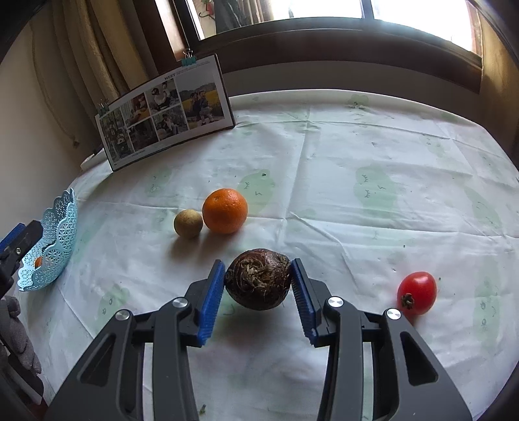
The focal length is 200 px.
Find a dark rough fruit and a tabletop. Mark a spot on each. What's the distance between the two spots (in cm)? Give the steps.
Dark rough fruit: pixel (257, 278), depth ~ 10.4 cm
Tabletop: pixel (356, 194), depth ~ 16.6 cm
Offset across the image ~ 10.5 cm
Depth offset = 16.6 - 10.4 = 6.2 cm
Straight-line distance = sqrt(offset across the image**2 + depth offset**2) = sqrt(10.5**2 + 6.2**2) = 12.2 cm
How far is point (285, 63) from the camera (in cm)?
50.0
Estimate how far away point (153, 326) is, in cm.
6.3
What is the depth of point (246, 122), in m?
0.315
